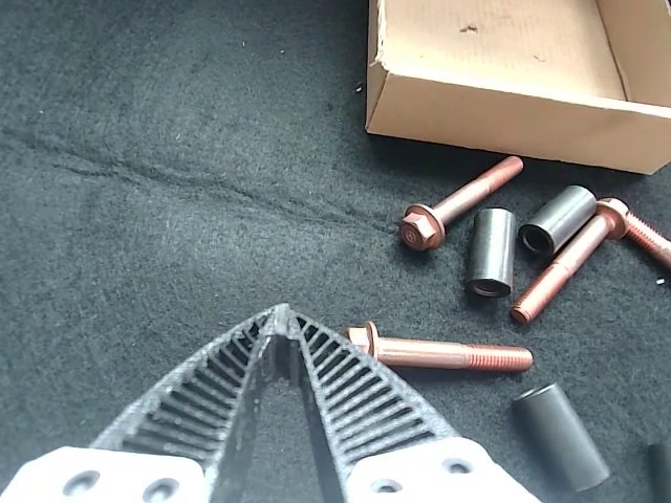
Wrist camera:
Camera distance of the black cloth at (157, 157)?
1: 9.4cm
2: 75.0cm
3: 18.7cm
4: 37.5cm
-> 3
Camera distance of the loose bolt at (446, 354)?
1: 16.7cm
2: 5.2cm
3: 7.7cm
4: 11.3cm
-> 1
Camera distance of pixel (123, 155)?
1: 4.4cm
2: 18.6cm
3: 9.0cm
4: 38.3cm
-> 2
